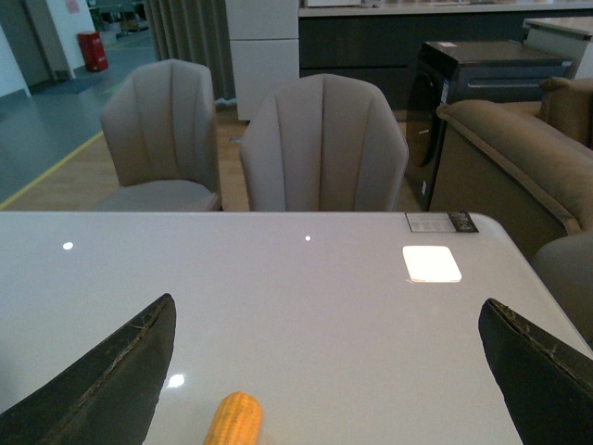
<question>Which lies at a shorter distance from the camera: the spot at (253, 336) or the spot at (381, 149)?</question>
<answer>The spot at (253, 336) is nearer.</answer>
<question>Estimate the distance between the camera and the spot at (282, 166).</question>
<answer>Roughly 1081 mm.</answer>
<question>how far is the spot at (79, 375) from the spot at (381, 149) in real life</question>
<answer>Around 1037 mm, point to point.</answer>
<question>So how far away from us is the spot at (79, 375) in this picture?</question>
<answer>69 mm or so.</answer>
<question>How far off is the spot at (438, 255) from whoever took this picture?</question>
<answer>The camera is 696 mm from the spot at (438, 255).</answer>
